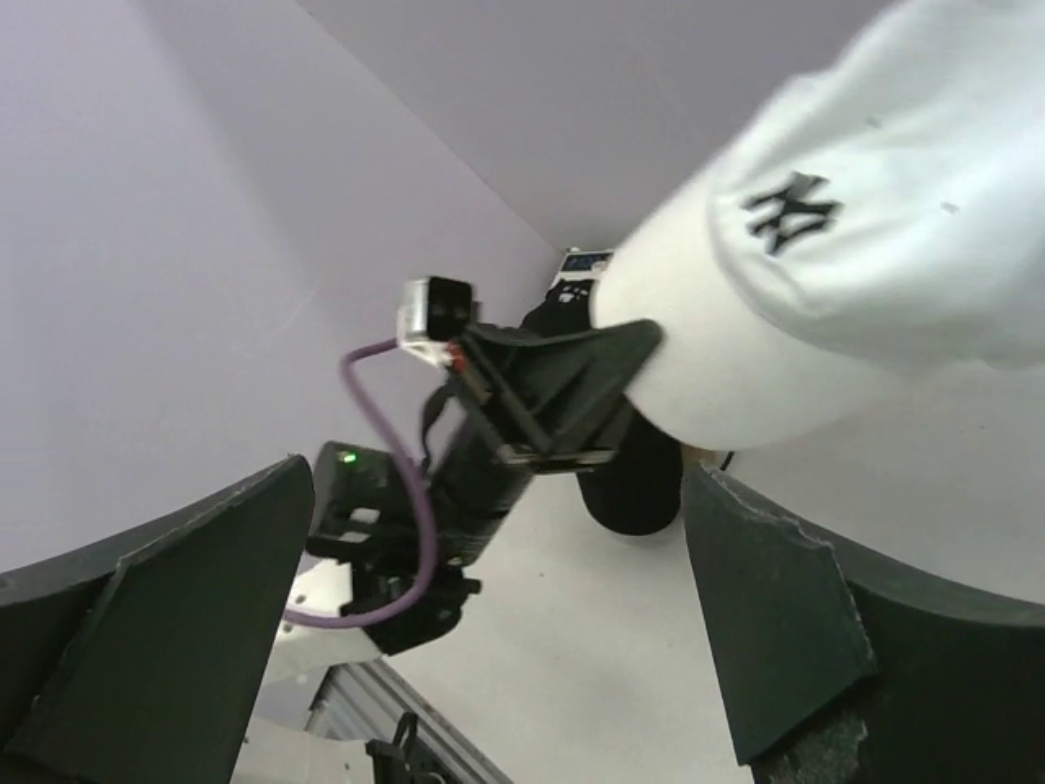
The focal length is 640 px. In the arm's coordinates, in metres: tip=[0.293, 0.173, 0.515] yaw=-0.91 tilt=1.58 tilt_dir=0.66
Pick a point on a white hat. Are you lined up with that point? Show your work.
White hat: pixel (854, 252)
Spot straight below the gripper: (978, 778)
Gap right in the image ≈ 0.085 m (measured parallel to the ground, though from here the point appears left of the landing spot)
Gap up in the image ≈ 0.122 m
Image right, in the arm's axes = (cos(yaw), sin(yaw)) = (cos(-0.91), sin(-0.91)) = (0.614, -0.790)
Image up, in the arm's axes = (-sin(yaw), cos(yaw)) = (0.790, 0.614)
Move = gap right * image right + gap up * image up = 0.085 * (0.614, -0.790) + 0.122 * (0.790, 0.614) = (0.149, 0.008) m
Target = tip + move = (0.293, 0.173) + (0.149, 0.008) = (0.442, 0.181) m
Distance to move = sqrt(0.149^2 + 0.008^2) = 0.149 m
Lined up (within 0.02 m)? 0.149 >= 0.02, so no
